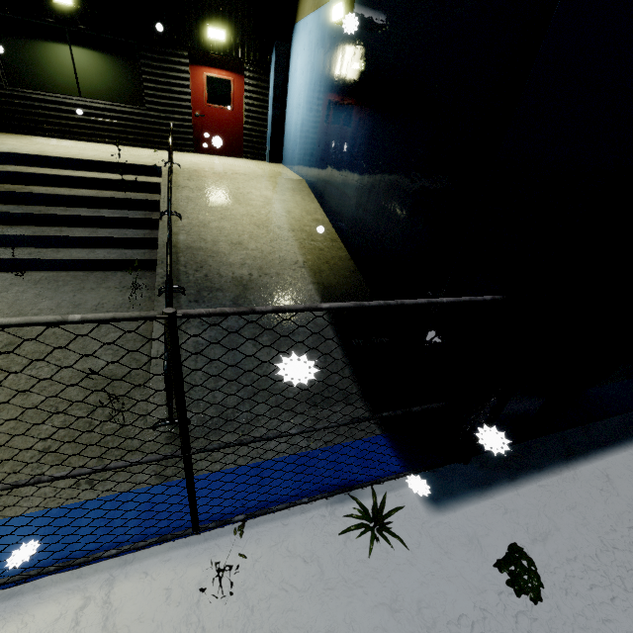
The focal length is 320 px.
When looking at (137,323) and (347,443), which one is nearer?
(347,443)

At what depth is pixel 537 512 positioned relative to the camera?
3.11m

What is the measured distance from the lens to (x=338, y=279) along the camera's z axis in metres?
5.75

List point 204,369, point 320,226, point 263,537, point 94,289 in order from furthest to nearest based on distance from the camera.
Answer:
point 320,226 > point 94,289 > point 204,369 > point 263,537

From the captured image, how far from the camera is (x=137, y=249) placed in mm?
6336

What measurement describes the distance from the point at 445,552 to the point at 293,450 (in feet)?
5.22

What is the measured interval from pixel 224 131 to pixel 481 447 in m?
10.7

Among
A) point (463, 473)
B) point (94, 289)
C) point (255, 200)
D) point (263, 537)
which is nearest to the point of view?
point (263, 537)

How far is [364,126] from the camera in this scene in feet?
18.3

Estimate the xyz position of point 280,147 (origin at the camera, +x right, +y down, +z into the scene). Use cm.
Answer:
(-118, -549, 1031)

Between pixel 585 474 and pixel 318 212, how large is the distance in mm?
6479

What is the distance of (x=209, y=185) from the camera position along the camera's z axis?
7.25 metres

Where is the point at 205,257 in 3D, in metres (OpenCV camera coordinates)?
(-1.89, -1.00, 5.38)

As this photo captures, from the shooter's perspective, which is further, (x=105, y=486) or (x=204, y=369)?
(x=204, y=369)

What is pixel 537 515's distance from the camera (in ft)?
10.1

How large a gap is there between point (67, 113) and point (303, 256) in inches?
314

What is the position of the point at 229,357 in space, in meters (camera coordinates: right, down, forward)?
(-1.11, 0.53, 4.07)

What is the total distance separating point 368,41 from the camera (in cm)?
529

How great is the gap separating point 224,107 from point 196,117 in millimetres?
875

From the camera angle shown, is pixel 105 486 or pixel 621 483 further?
pixel 621 483

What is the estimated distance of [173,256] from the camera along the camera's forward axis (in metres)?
5.23

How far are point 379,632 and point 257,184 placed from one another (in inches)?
317

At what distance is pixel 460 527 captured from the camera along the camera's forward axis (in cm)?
289
